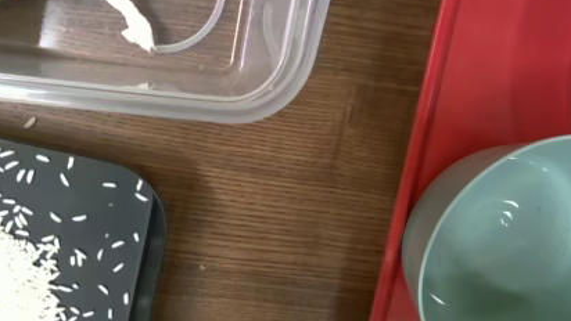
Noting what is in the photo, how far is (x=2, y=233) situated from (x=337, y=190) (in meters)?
0.163

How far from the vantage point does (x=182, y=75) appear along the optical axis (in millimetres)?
203

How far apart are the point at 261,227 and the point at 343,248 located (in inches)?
1.75

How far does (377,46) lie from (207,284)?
5.61 inches

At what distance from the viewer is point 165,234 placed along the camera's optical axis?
0.214 m

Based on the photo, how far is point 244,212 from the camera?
0.726 feet

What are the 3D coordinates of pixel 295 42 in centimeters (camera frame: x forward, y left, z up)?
(11.0, -0.2, 2.8)

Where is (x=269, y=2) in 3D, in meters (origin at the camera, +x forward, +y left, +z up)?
(0.200, 0.007, 0.068)

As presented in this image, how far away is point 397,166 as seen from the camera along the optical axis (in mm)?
231

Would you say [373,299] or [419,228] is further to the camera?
[373,299]

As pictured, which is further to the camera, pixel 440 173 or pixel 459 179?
pixel 440 173

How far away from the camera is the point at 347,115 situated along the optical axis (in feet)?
0.729

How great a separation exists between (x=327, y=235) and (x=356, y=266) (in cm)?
2.4

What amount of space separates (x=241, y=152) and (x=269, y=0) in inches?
2.70

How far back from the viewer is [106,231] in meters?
0.207

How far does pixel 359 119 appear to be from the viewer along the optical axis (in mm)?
223

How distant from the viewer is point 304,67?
0.111 m

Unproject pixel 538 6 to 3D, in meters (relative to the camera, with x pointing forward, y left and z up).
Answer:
(0.228, -0.117, 0.072)

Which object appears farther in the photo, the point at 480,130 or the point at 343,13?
the point at 480,130

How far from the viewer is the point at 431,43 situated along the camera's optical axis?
8.81 inches

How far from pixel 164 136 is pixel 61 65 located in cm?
5.4
